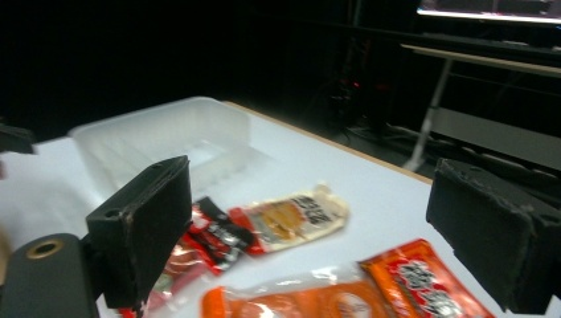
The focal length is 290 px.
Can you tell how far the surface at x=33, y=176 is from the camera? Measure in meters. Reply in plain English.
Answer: In this image, the depth of the surface at x=33, y=176 is roughly 0.448 meters.
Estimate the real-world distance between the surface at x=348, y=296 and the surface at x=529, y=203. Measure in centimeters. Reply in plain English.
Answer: Going straight from the surface at x=348, y=296 to the surface at x=529, y=203 covers 25.0 centimeters.
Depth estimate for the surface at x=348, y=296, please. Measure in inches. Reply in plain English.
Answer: Looking through the camera, the surface at x=348, y=296 is about 11.0 inches away.
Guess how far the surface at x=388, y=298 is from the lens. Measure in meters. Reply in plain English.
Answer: Relative to the camera, the surface at x=388, y=298 sits at a depth of 0.287 meters.
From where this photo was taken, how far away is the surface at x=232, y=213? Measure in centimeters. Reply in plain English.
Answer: Looking through the camera, the surface at x=232, y=213 is about 39.1 centimeters away.
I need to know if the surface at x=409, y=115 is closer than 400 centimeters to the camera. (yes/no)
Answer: yes
